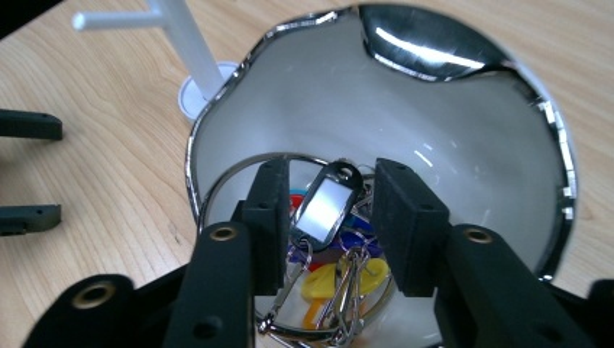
**Question:** I want to know how far pixel <257, 18> is from pixel <139, 145>. [metres] Tell me briefly.
**Answer:** About 0.154 m, straight-line.

**Question:** Report the depth value at pixel <84, 94>. [metres] Tell me briefly.
**Answer:** 0.279 m.

**Question:** From the camera, how far is pixel <297, 83> in metres? Tell me briefly.
**Answer:** Estimated at 0.143 m.

**Question:** please estimate depth for pixel <257, 18>
[metres] Tell me briefly.
**Answer:** Looks like 0.288 m.

